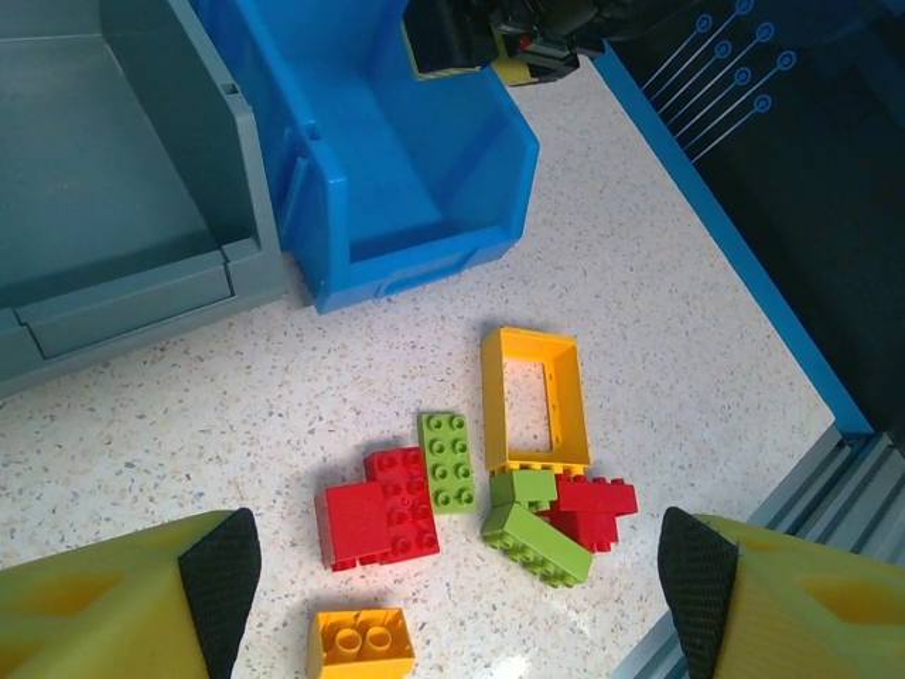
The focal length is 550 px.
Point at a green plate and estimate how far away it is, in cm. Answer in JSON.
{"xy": [450, 460], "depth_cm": 35.4}
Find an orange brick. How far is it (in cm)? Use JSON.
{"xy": [364, 641], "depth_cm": 28.1}
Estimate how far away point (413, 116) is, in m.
0.432
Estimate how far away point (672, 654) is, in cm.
38.5
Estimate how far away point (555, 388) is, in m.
0.417
